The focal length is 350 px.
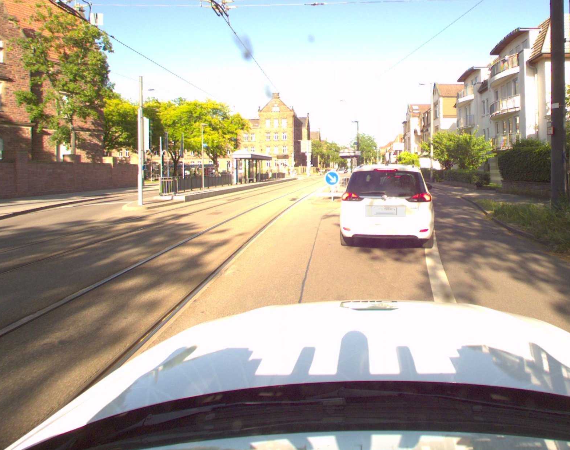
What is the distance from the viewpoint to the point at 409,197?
5.97 meters

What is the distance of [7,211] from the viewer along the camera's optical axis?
53.4 feet

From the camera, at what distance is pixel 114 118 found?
59.4m

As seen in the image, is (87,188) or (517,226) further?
(87,188)

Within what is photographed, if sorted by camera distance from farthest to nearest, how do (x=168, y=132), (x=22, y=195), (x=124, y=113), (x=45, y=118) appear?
1. (x=124, y=113)
2. (x=168, y=132)
3. (x=45, y=118)
4. (x=22, y=195)

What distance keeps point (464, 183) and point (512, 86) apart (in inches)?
328

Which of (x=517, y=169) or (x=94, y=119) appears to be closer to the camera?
(x=517, y=169)

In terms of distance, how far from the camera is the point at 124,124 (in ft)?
194

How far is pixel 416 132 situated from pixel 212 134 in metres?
34.5

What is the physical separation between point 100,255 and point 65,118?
3286cm

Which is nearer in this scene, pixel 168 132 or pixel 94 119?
pixel 94 119

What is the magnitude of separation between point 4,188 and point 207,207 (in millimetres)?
13781

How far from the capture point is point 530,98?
2035 cm

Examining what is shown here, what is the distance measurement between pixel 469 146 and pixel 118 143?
5817cm

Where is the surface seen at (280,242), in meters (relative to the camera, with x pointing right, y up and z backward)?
(0.00, -0.33, -7.76)

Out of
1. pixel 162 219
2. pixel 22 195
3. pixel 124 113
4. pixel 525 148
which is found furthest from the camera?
pixel 124 113

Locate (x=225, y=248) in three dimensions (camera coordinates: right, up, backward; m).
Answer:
(-1.06, -0.42, -7.52)

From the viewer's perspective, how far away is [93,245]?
28.9 ft

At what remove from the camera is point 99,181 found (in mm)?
31844

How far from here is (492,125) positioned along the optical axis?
26498 millimetres

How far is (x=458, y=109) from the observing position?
35.2 m

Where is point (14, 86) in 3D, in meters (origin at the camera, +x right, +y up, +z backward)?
(-23.77, 12.77, -36.61)

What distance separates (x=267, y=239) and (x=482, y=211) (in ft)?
26.6
